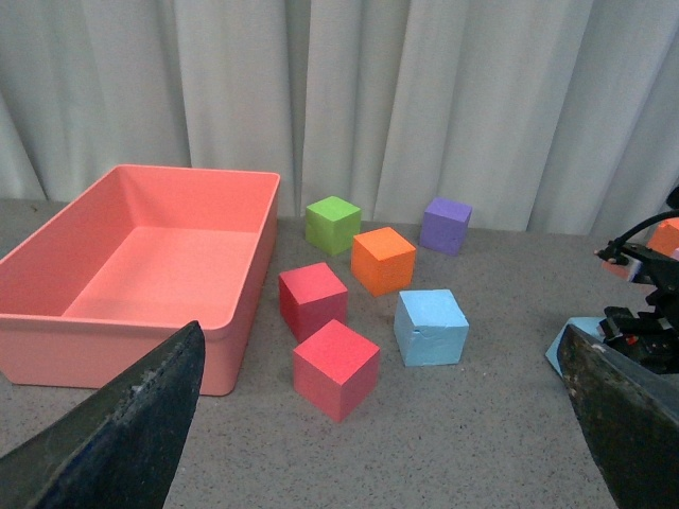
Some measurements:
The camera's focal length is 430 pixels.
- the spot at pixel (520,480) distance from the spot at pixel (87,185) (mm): 766
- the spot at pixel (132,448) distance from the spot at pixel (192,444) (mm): 338
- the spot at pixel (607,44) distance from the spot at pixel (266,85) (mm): 476
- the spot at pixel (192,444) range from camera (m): 0.368
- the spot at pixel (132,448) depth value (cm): 7.0
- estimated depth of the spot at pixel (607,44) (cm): 57.6
